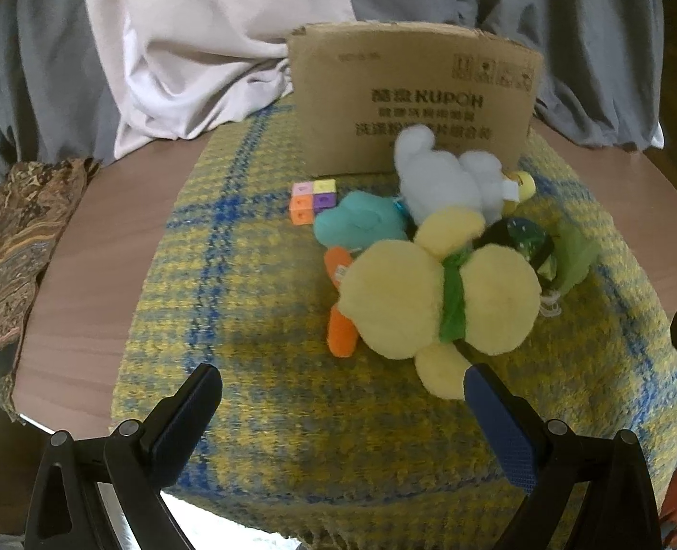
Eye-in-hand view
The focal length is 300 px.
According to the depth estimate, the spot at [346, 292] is 153 mm from the camera.
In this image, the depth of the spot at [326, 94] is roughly 222 mm.
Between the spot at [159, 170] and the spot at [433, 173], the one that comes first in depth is the spot at [433, 173].
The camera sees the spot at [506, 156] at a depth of 260 mm.
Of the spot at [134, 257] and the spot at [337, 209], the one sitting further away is the spot at [134, 257].
